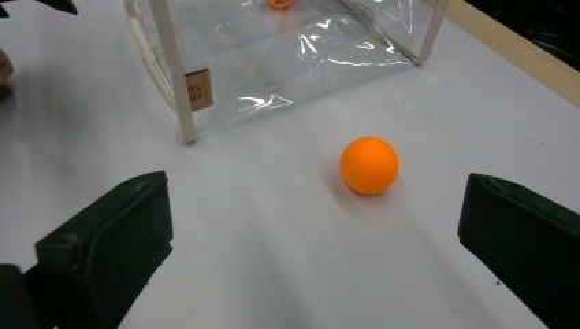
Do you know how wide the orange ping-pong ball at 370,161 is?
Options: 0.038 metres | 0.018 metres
0.038 metres
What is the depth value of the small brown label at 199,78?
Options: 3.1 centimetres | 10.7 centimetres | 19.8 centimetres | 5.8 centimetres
19.8 centimetres
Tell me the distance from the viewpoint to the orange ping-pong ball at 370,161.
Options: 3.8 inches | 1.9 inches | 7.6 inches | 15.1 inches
7.6 inches
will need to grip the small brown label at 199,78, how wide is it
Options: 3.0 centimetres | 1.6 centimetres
1.6 centimetres
